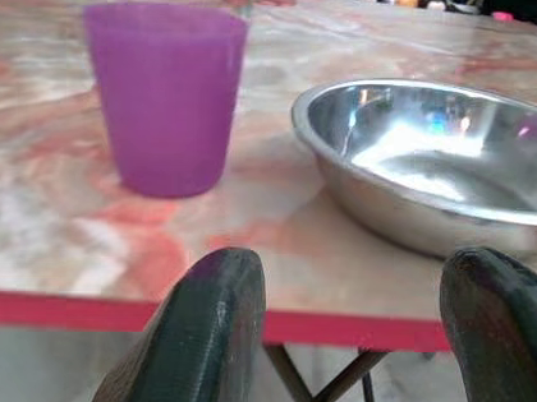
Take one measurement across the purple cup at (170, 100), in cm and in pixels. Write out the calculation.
True size ≈ 6.2 cm
Endpoints: (101, 100), (235, 100)
Apparent size = 235 - 101 = 134 px
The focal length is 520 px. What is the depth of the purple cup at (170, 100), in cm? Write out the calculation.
Distance = focal length × true size / apparent size = 520 × 6.2 / 134 = 24.1 cm
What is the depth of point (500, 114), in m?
0.306
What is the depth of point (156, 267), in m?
0.215
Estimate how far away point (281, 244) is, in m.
0.239
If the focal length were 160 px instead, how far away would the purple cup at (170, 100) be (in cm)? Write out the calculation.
Distance = focal length × true size / apparent size = 160 × 6.2 / 134 = 7.4 cm
